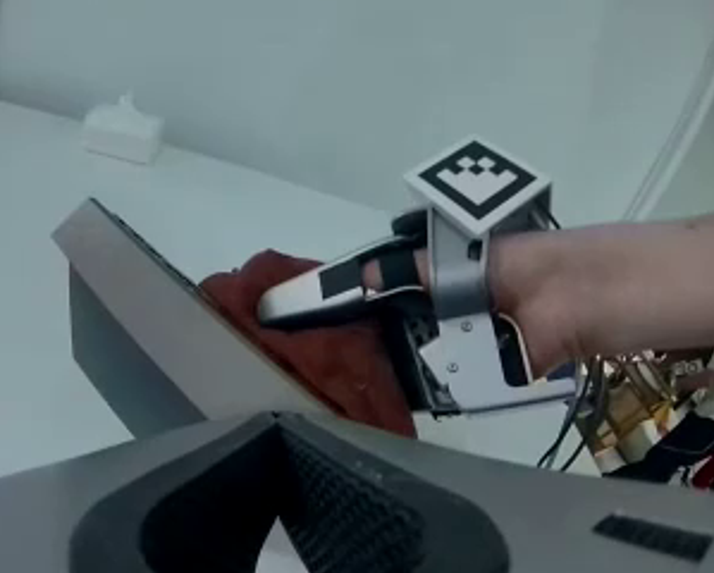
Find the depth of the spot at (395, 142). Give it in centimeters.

67.3 cm

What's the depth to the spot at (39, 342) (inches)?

7.5 in

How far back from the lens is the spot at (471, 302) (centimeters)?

18.3 cm

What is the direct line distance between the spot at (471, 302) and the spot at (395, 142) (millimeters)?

566 mm

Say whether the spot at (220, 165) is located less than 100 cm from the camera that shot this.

Yes

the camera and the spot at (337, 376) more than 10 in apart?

No

